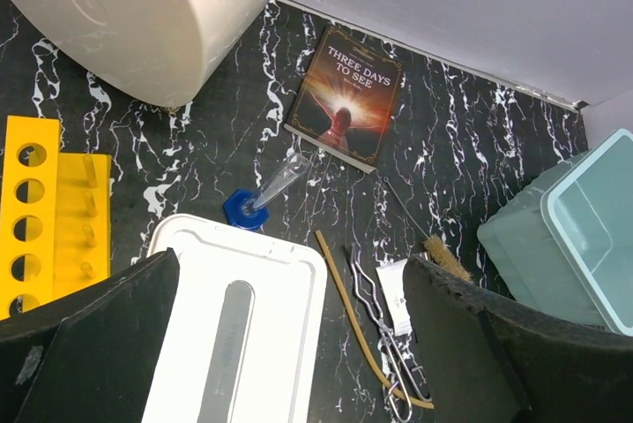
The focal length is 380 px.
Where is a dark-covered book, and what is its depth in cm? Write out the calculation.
Location: (340, 112)
Edges: (304, 79), (389, 116)
Apparent size = √((389 − 304)² + (116 − 79)²) = 93 px
True size ≈ 14.2 cm
Distance from the camera = focal length × true size / apparent size = 380 × 14.2 / 93 = 58.0 cm
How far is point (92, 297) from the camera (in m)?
0.098
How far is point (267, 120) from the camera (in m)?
0.523
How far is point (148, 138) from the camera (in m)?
0.455
